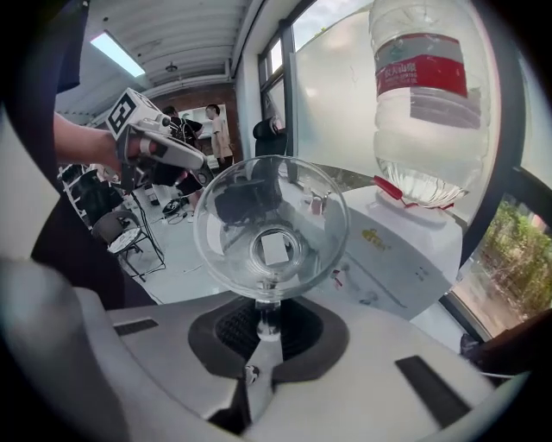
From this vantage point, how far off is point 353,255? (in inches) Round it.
10 inches
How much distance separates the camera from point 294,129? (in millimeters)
1382 millimeters
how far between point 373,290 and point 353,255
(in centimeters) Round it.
10 centimeters
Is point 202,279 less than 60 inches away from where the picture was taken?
yes
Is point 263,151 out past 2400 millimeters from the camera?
no
